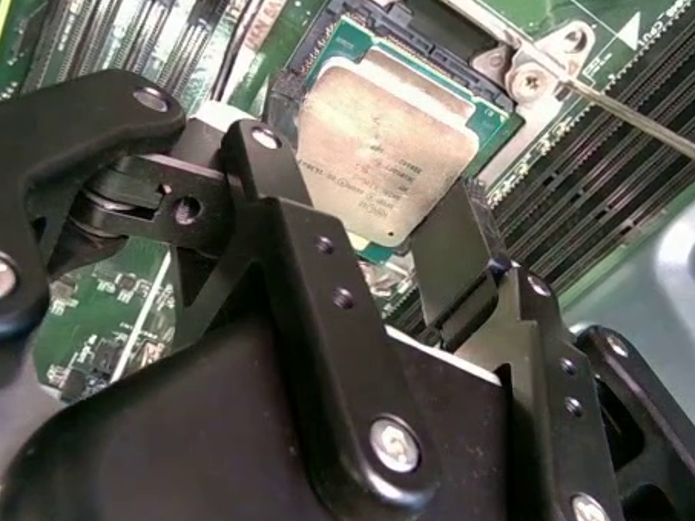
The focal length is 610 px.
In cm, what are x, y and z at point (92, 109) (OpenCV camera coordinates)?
(-4.0, -2.4, 9.5)

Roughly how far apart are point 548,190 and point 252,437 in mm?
126

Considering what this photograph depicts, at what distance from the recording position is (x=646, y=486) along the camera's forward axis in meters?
0.107

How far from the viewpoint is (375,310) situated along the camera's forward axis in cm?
8.5

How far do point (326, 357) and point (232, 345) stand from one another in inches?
0.48

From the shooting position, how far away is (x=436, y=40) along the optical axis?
0.140 metres

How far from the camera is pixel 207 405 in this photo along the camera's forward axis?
6.6cm

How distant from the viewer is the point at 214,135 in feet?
0.399

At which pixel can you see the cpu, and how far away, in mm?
[385, 138], 147 mm

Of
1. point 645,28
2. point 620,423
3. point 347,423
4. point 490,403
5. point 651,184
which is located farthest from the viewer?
point 651,184

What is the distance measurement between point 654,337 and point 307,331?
5.11 inches

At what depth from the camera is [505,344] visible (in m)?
0.112

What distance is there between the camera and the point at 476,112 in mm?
150

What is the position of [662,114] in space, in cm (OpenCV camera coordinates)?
(7.9, -3.7, 15.3)

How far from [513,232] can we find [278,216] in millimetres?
103

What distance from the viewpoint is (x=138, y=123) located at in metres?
0.099

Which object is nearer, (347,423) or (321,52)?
(347,423)

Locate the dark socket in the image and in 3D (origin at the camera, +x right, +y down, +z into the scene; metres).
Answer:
(408, 28), at (0.014, -0.052, 0.136)
